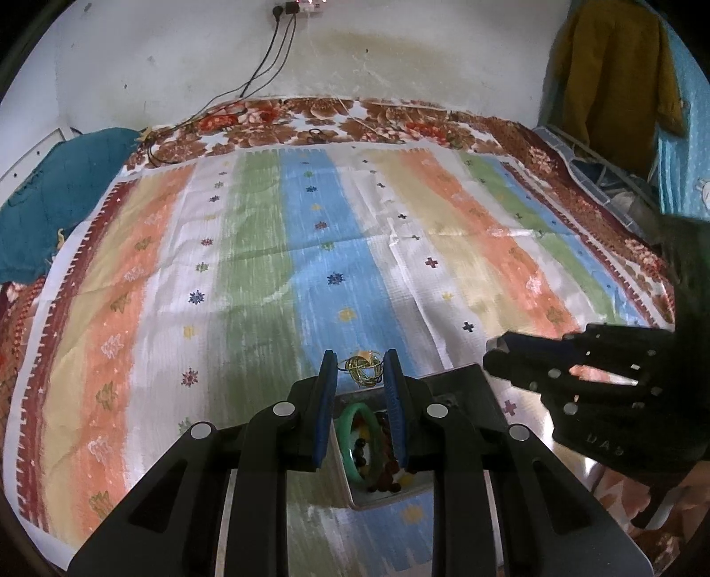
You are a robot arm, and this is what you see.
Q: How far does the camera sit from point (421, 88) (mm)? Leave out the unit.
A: 795
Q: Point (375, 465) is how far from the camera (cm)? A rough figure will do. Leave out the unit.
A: 21
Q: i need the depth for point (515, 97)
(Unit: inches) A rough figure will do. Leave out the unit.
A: 33
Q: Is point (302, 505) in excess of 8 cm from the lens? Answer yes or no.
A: Yes
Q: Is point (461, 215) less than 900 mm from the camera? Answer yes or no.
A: Yes
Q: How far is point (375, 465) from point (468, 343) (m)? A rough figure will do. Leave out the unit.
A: 0.18
